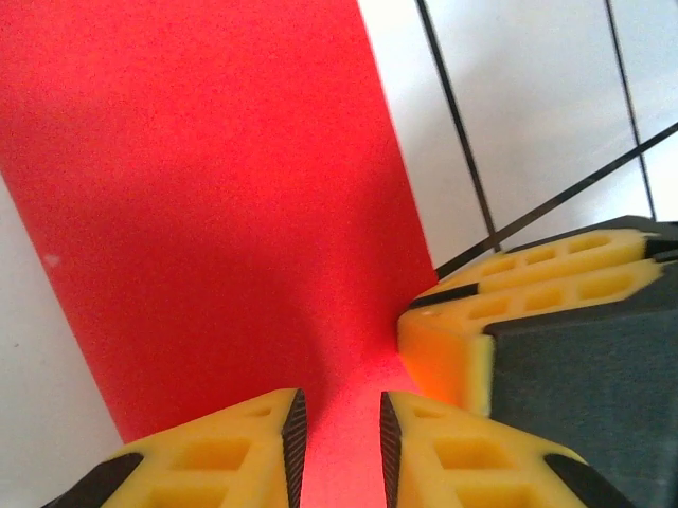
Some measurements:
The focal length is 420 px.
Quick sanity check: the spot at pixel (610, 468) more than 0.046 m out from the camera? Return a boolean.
true

